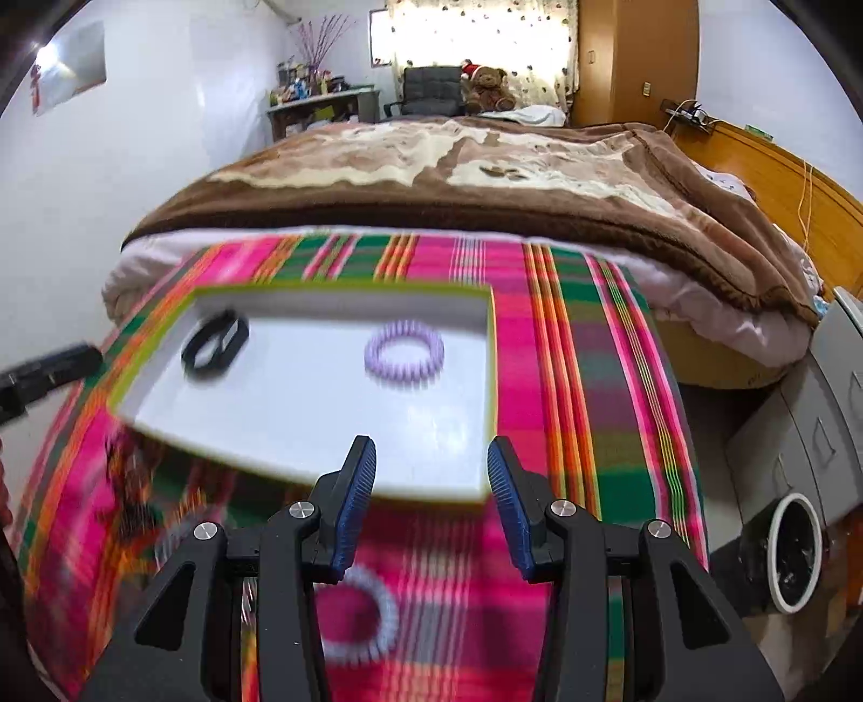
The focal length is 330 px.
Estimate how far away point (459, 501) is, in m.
0.13
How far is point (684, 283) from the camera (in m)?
0.40
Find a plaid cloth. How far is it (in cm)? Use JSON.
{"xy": [588, 400], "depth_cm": 19.9}
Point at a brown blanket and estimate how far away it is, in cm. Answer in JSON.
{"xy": [618, 186], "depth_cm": 73.6}
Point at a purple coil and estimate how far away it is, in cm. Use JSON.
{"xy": [426, 369], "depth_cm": 21.5}
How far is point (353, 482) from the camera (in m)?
0.09
